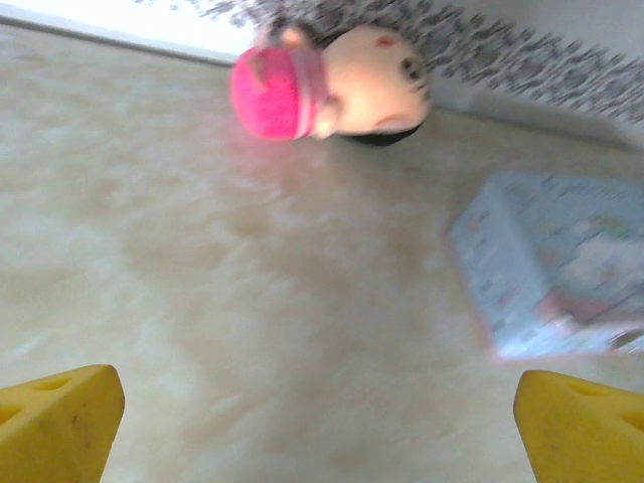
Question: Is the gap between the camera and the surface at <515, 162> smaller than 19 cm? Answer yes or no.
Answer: no

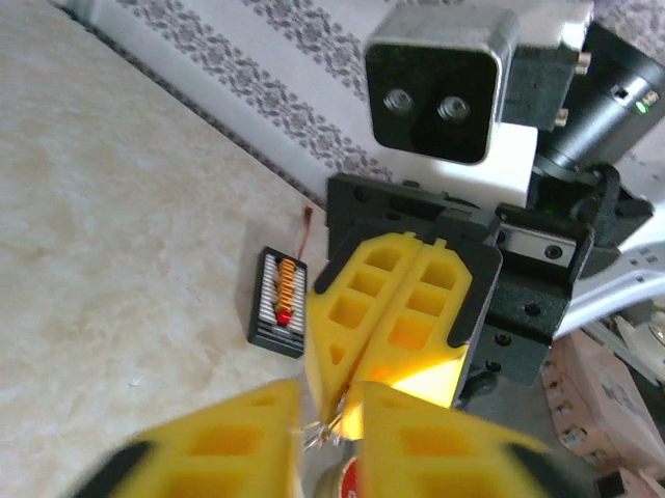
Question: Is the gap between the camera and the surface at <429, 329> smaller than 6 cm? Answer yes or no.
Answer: no

